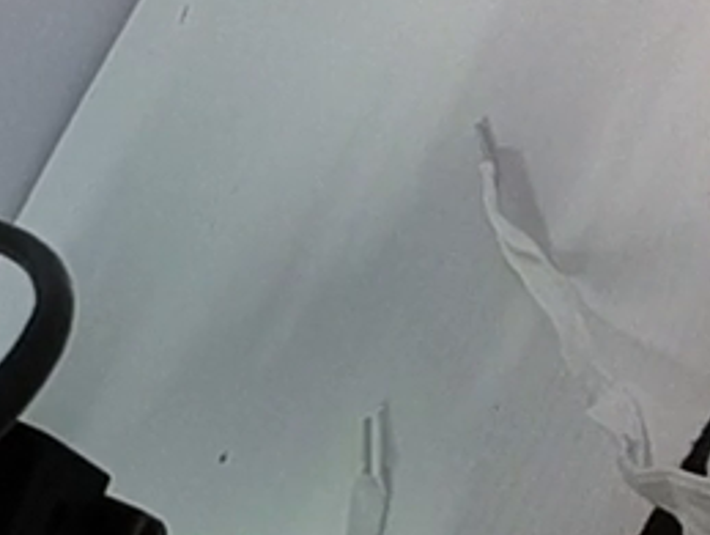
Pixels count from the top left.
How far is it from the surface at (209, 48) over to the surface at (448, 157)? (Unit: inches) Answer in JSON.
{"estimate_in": 8.7}

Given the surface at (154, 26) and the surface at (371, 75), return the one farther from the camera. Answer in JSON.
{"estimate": "surface at (154, 26)"}

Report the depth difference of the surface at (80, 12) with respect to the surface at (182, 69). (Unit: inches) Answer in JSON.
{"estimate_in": 4.2}

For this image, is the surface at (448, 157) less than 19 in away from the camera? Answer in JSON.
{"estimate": true}

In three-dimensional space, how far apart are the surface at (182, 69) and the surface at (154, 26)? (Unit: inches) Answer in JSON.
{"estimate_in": 3.2}

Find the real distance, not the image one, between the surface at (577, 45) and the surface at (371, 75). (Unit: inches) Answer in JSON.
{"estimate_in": 3.8}

